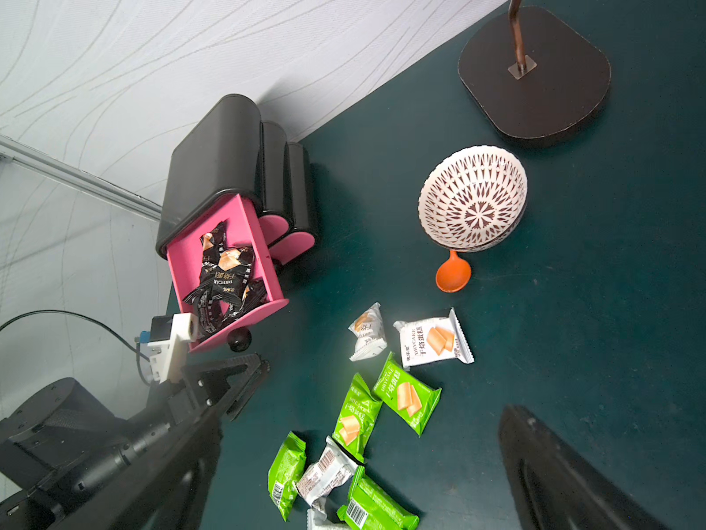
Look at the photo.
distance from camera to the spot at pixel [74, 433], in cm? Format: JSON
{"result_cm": 27.6}
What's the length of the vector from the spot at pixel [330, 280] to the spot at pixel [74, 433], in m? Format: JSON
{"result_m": 0.320}
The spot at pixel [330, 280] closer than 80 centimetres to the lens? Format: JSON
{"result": true}
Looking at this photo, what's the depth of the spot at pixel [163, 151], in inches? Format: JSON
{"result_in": 25.4}
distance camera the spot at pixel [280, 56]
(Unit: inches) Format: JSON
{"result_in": 19.7}
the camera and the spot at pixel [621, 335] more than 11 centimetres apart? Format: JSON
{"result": true}
